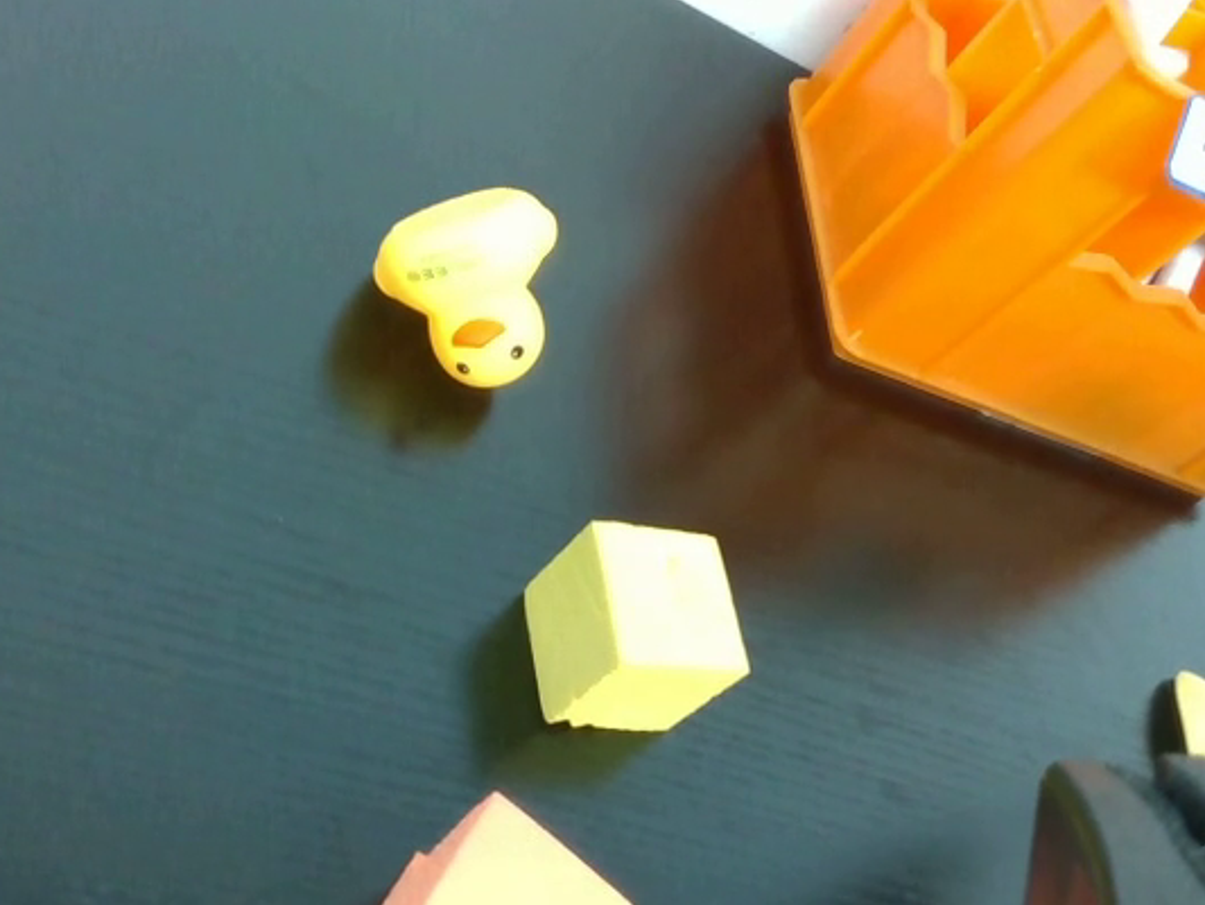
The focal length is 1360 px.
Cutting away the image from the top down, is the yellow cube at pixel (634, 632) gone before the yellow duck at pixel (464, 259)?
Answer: no
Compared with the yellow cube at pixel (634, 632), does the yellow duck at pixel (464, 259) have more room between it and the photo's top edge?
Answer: no
